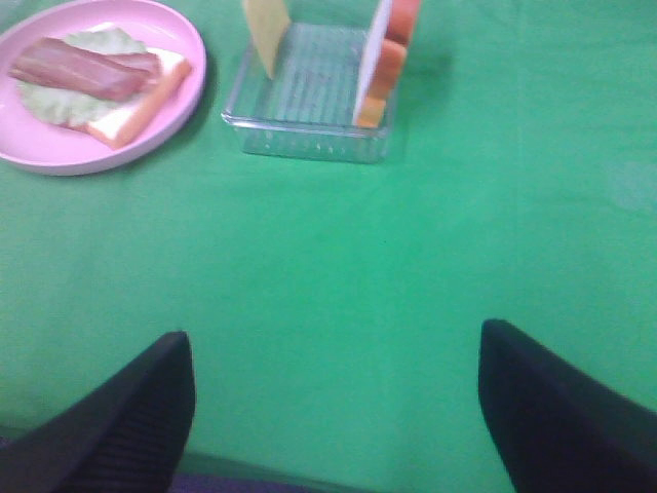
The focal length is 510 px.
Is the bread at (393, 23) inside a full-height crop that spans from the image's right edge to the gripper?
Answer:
Yes.
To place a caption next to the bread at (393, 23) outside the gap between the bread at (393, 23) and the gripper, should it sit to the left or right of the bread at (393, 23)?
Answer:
Right.
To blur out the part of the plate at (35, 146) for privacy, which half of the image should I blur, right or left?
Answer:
Left.
